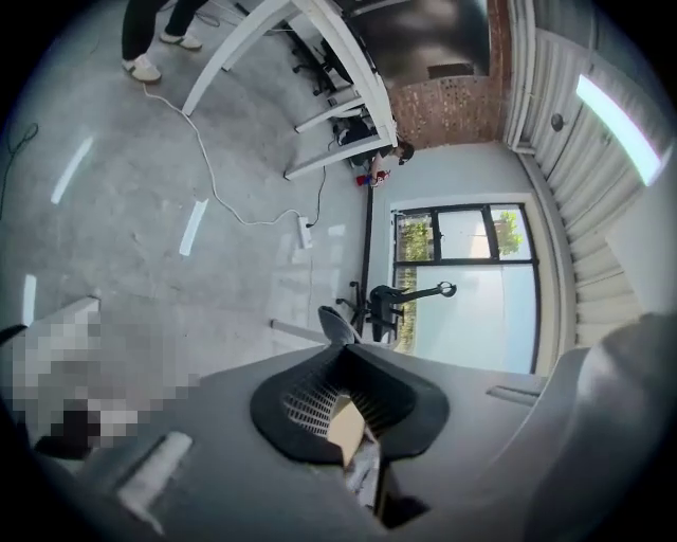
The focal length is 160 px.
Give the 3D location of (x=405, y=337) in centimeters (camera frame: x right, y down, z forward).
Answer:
(92.4, 101.9, 205.3)

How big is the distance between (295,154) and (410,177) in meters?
1.969

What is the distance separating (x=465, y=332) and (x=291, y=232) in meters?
2.366

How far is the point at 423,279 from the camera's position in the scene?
2126 mm

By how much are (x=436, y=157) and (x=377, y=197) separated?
1257 mm

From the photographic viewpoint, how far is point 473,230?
1.907 metres

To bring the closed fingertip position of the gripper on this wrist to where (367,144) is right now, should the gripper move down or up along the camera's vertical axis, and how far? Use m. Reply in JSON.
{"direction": "up", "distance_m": 0.678}

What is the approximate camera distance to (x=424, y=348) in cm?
188.2

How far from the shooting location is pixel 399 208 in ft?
7.784

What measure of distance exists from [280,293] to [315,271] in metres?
0.398

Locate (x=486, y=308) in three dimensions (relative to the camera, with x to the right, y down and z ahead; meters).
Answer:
(1.922, 0.571, 1.630)

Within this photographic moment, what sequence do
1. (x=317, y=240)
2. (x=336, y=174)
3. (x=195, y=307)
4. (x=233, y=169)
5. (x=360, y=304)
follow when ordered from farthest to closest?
(x=360, y=304)
(x=336, y=174)
(x=317, y=240)
(x=233, y=169)
(x=195, y=307)

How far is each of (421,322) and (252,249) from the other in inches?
86.25

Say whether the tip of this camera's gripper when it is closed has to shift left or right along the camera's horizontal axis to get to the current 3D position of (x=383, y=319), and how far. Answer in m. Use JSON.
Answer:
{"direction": "right", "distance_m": 0.392}

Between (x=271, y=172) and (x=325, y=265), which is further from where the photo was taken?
(x=325, y=265)

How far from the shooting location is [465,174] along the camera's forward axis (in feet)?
5.987

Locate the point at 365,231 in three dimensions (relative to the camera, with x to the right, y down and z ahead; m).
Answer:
(0.379, -0.521, 2.365)

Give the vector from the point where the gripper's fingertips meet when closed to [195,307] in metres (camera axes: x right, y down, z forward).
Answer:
(-0.643, 0.131, 0.430)

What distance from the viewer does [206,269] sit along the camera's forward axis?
596mm

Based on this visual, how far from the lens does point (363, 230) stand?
229.3cm

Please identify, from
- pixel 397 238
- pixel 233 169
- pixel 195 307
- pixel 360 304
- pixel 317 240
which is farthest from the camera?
pixel 397 238

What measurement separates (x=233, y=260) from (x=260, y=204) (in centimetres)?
36.3

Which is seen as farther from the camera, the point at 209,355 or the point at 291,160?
the point at 291,160

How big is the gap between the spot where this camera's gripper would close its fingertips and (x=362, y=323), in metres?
2.020

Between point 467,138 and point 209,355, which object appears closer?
point 209,355

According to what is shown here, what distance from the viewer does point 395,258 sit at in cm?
235.2

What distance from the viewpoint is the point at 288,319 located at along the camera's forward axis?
40.72 inches
